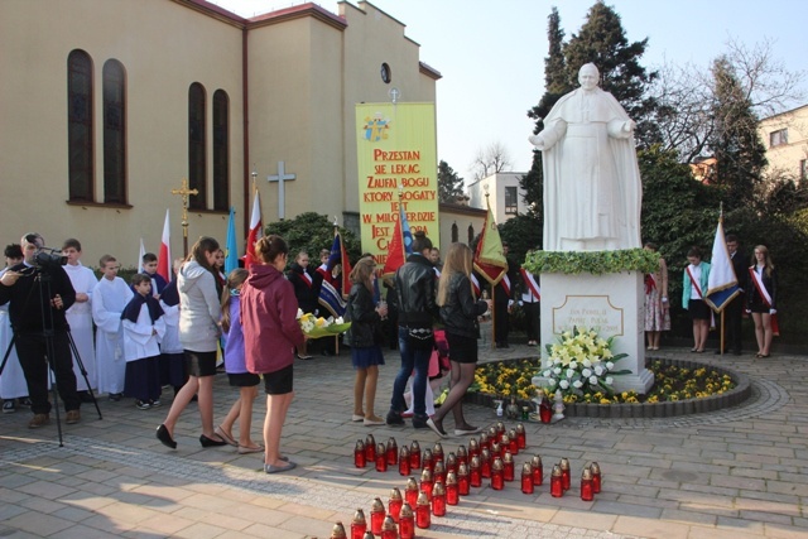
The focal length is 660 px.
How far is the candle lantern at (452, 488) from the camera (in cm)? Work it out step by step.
Edges: (450, 471), (453, 505)
True size ≈ 23.1 cm
Apparent size = √((453 - 450)² + (505 - 471)²) = 34 px
Depth = focal length × true size / apparent size = 660 × 23.1 / 34 = 448.4 cm
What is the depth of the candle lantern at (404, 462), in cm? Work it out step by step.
Edges: (403, 445), (405, 476)
True size ≈ 24.0 cm
Apparent size = √((405 - 403)² + (476 - 445)²) = 31 px
Depth = focal length × true size / apparent size = 660 × 24.0 / 31 = 511.0 cm
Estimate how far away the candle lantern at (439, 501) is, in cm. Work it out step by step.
Edges: (438, 482), (438, 516)
True size ≈ 22.0 cm
Apparent size = 516 - 482 = 34 px
Depth = focal length × true size / apparent size = 660 × 22.0 / 34 = 427.1 cm
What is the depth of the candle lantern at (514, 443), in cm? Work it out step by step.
Edges: (512, 429), (514, 454)
True size ≈ 22.1 cm
Apparent size = √((514 - 512)² + (454 - 429)²) = 25 px
Depth = focal length × true size / apparent size = 660 × 22.1 / 25 = 583.4 cm
